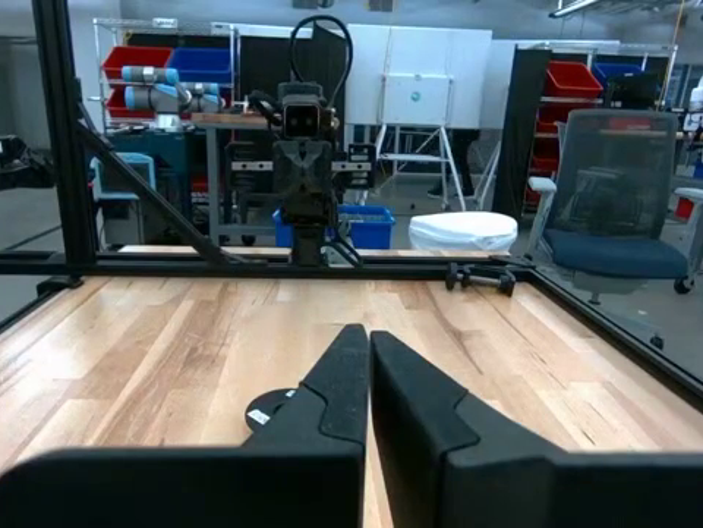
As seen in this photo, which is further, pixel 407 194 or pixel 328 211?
pixel 407 194

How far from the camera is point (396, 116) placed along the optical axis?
4804 millimetres

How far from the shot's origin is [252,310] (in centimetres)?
63.0

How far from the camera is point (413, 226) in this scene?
1904 millimetres

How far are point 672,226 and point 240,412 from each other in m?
2.86

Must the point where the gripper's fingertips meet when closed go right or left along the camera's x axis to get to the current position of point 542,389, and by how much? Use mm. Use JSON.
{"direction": "right", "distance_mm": 182}

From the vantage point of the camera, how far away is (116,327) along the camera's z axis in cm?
55.6

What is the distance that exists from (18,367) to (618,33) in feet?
18.74

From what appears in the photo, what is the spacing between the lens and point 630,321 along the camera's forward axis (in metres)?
2.48

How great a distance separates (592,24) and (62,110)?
17.726ft

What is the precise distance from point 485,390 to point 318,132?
0.35 metres

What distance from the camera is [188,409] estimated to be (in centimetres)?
40.9

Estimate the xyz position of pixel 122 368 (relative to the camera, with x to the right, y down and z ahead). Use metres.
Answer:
(-0.235, 0.107, 0.470)

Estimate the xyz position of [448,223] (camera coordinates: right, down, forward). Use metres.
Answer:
(0.382, -0.159, 1.909)

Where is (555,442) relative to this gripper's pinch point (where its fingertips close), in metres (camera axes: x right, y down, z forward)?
(0.163, 0.127, 0.288)

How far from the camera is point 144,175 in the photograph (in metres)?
2.32

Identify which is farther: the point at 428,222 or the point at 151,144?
the point at 151,144

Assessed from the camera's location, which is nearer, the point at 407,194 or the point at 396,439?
the point at 396,439

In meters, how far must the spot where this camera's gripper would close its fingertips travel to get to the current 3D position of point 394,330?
0.49

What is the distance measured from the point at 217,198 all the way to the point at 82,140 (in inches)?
75.24

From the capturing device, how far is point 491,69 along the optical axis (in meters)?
4.78

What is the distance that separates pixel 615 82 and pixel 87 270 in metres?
4.51

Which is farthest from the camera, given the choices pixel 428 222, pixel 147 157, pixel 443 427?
pixel 147 157

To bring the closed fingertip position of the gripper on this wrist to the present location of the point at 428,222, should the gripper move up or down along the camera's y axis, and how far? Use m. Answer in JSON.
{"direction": "up", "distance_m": 0.184}

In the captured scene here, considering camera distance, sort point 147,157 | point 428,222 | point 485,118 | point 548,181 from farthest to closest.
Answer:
point 485,118, point 147,157, point 548,181, point 428,222

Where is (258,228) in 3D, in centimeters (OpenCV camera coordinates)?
(-53.6, -20.4, 269.4)

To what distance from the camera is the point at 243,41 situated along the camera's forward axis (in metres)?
3.49
